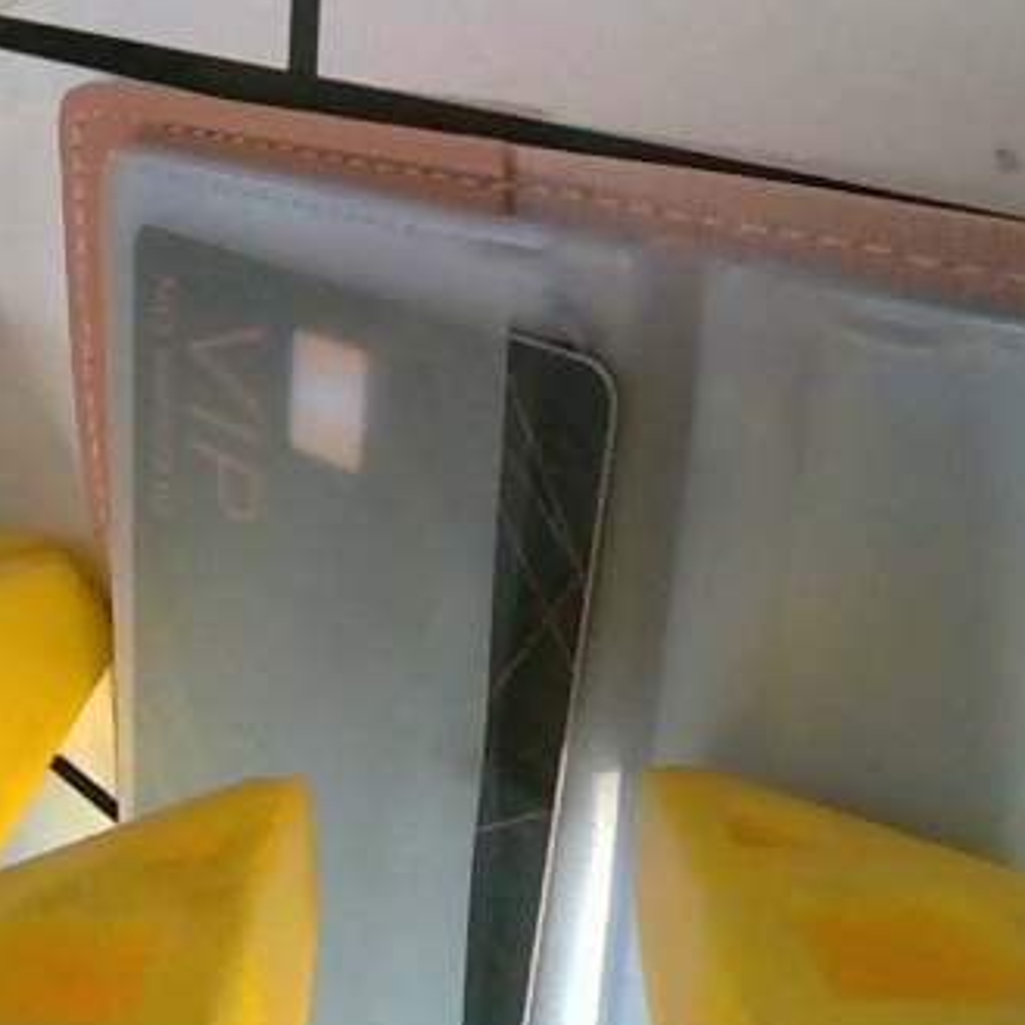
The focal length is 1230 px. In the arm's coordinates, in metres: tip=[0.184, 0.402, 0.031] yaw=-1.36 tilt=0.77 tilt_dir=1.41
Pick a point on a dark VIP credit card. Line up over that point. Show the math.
Dark VIP credit card: at (350, 562)
Where the gripper would land: (547, 790)
Gap right in the picture ~ -0.020 m
Gap up in the picture ~ 0.016 m
Picture right, in the arm's axes = (cos(yaw), sin(yaw)) = (cos(-1.36), sin(-1.36)) = (0.209, -0.978)
Picture up, in the arm's axes = (-sin(yaw), cos(yaw)) = (0.978, 0.209)
Move = gap right * picture right + gap up * picture up = -0.020 * (0.209, -0.978) + 0.016 * (0.978, 0.209) = (0.011, 0.023) m
Target = tip + move = (0.184, 0.402) + (0.011, 0.023) = (0.195, 0.425) m
Length of the move = sqrt(0.011**2 + 0.023**2) = 0.025 m
Lined up already (within 0.02 m)? 0.025 >= 0.02, so no
